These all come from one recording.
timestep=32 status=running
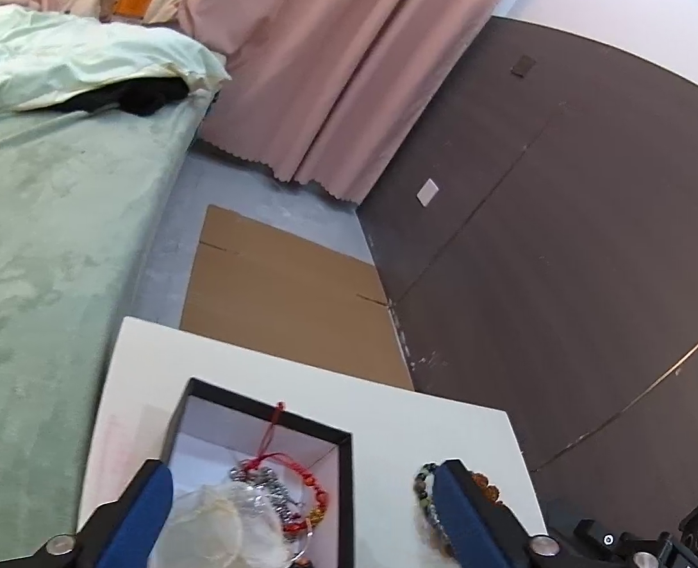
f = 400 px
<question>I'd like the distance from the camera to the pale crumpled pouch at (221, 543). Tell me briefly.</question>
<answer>Approximately 15.5 cm.</answer>
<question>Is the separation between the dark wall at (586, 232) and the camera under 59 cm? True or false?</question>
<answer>false</answer>
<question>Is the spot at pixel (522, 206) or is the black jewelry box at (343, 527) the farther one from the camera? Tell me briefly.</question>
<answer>The spot at pixel (522, 206).</answer>
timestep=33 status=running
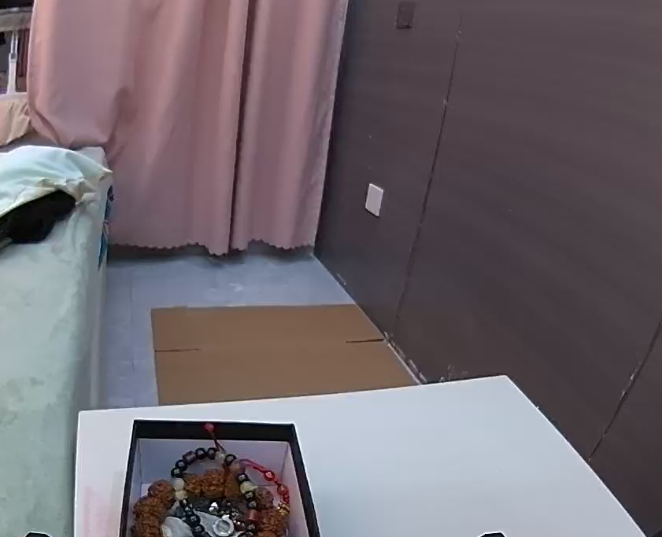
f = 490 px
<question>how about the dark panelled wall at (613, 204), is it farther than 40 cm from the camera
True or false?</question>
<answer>true</answer>
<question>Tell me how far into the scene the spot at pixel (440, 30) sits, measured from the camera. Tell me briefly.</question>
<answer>118.9 cm or so.</answer>
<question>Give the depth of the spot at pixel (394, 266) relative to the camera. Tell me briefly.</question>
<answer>142.6 cm, roughly.</answer>
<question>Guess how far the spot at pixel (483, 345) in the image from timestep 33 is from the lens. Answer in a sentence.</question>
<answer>I'd estimate 105.8 cm.</answer>
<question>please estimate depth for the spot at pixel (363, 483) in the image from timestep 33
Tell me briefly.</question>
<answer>33.2 cm.</answer>
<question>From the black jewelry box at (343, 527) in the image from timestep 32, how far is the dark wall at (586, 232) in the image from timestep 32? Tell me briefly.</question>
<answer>~87.6 cm</answer>
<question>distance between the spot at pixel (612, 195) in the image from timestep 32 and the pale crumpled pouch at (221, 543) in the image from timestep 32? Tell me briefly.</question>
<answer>Best guess: 97.3 cm.</answer>
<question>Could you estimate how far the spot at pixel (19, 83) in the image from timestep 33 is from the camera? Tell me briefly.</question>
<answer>Estimated at 141.0 cm.</answer>
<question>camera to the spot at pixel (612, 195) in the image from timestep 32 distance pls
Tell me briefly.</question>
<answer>75.7 cm, roughly.</answer>
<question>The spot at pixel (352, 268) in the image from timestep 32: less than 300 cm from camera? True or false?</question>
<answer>true</answer>
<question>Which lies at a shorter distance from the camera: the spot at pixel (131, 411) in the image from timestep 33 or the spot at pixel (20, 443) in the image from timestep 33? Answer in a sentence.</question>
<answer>It looks like the spot at pixel (20, 443) in the image from timestep 33 is nearer.</answer>
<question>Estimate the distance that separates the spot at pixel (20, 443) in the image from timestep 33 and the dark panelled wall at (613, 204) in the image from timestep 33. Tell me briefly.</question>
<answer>Just about 89.7 cm.</answer>
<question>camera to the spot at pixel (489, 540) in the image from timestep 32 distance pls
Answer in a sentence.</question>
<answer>The depth is 7.1 cm.</answer>
